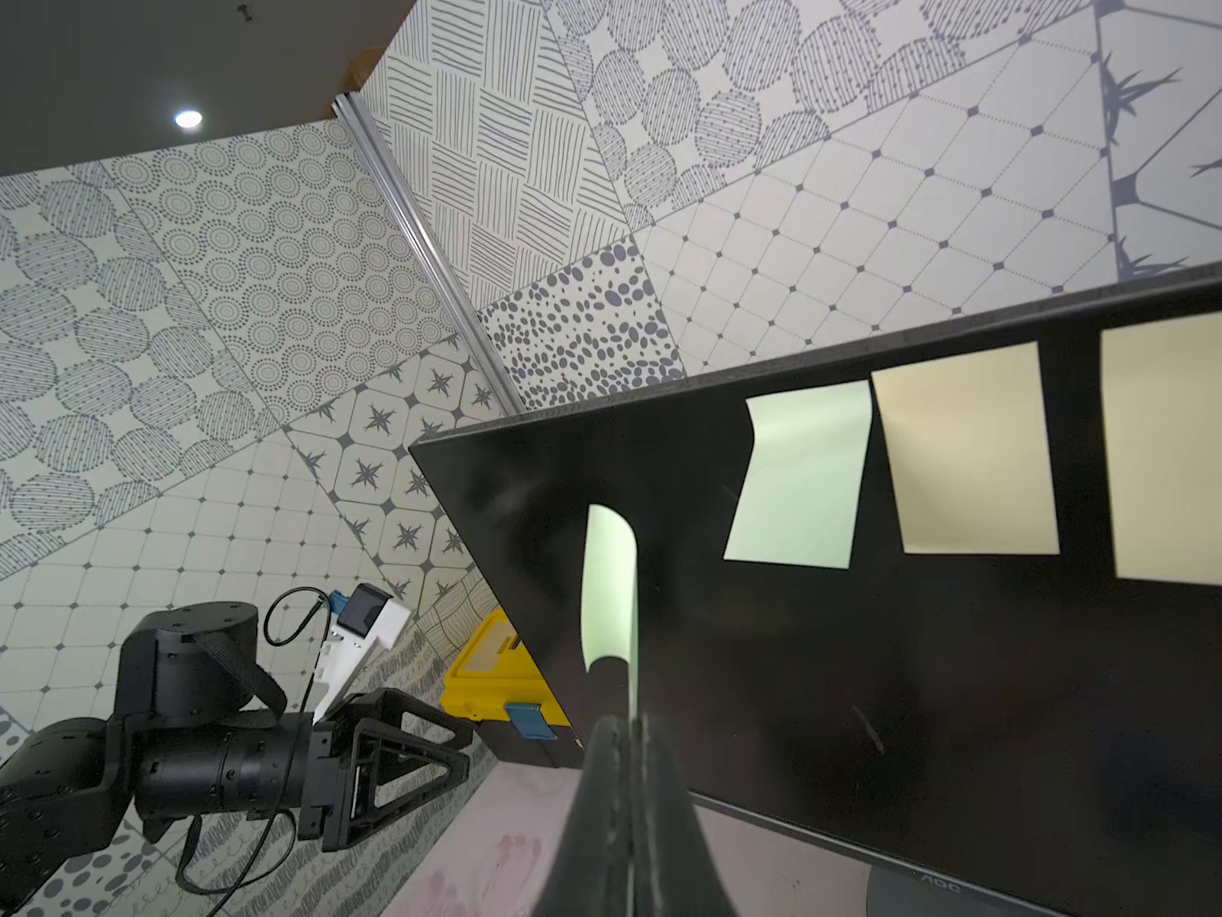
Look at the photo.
Q: Length of the pale yellow sticky note at (x=959, y=406) (longest side) in inches? Leave out the unit.
A: 3.0
Q: Estimate how far from the lens the pale yellow sticky note at (x=959, y=406) is. I need it in inches. Leave out the unit.
A: 7.6
